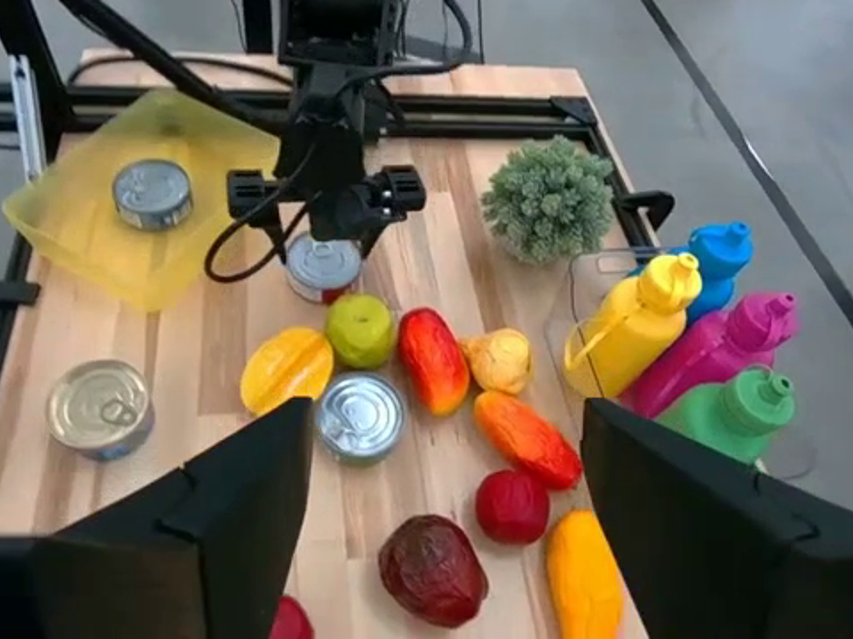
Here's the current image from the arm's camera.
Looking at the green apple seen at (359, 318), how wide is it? 6.9 centimetres.
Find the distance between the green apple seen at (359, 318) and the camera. 57.1 centimetres.
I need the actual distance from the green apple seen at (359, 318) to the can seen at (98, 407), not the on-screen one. 24.9 centimetres.
